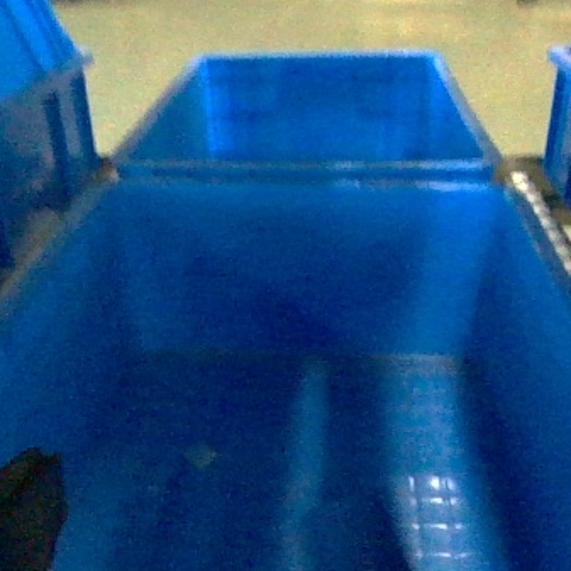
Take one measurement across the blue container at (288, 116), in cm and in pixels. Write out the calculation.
Actual span ≈ 32.0 cm
Endpoints: (148, 116), (475, 116)
Span in pixels = 475 − 148 = 327 px
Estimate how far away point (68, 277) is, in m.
0.449
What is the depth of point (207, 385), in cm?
56.2
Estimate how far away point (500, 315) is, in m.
0.494
